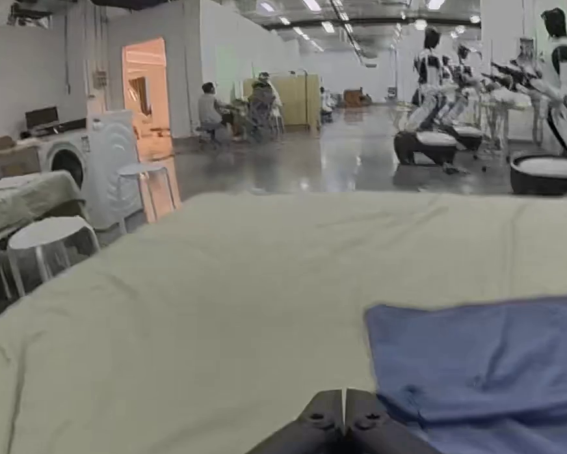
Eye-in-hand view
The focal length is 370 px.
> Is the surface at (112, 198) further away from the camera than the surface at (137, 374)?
yes
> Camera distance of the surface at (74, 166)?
2.44 m from the camera.
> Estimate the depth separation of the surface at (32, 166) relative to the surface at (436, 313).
Roughly 2.03 m farther from the camera.
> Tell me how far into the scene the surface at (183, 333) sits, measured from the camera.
About 0.51 m.
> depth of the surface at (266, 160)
Roughly 5.19 m from the viewpoint.
